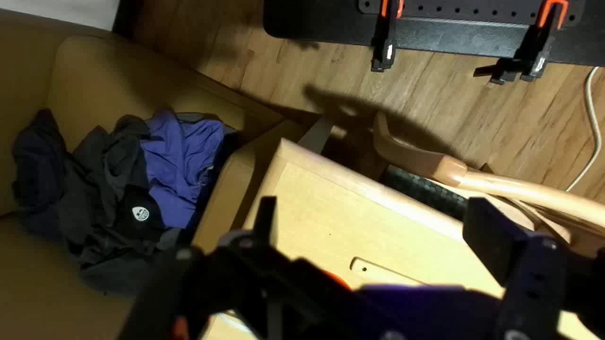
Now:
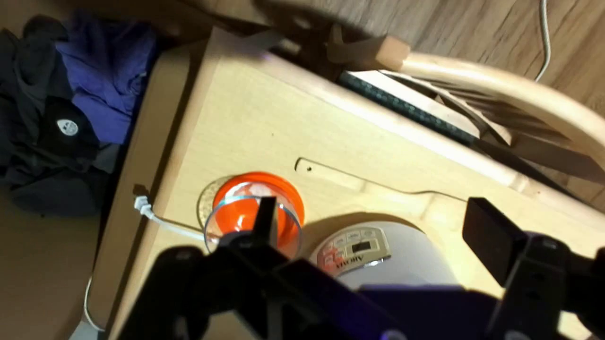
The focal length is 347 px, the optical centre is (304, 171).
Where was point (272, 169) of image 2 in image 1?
[328, 268]
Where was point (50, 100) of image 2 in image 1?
[129, 188]
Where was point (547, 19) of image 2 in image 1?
[594, 107]
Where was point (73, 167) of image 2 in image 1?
[139, 248]
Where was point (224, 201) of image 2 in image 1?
hidden
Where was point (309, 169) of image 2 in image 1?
[364, 269]
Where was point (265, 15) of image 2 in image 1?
[315, 104]
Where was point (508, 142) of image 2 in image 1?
[567, 240]
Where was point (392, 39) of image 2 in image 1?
[448, 159]
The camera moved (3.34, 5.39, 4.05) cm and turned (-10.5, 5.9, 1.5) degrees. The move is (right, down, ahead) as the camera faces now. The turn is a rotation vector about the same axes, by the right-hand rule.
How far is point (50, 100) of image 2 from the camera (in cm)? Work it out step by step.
Same point in image 1: (129, 188)
Lens distortion: small
Corrected for the turn = (129, 188) rotated by (10.5, -5.9, -1.5) degrees = (80, 129)
Shift in x = 80 − 50 = 30 px
Pixels from centre = 80 − 304 = -224 px
Depth = (focal length × move right − pixels from centre × move ahead) ÷ shift = (347 × 3.34 − (-224) × 4.05) ÷ 30 = (1158.98 − (-907.2)) ÷ 30 = 2066.18 ÷ 30 = 68.9 cm
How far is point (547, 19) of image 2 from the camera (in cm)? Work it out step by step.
Same point in image 1: (594, 107)
Lens distortion: small
Corrected for the turn = (594, 107) rotated by (10.5, -5.9, -1.5) degrees = (548, 39)
Shift in y = 39 − 19 = 20 px
Pixels from centre = 39 − 171 = -132 px
Depth = (focal length × move down − pixels from centre × move ahead) ÷ shift = (347 × 5.39 − (-132) × 4.05) ÷ 20 = (1870.33 − (-534.6)) ÷ 20 = 2404.93 ÷ 20 = 120.2 cm
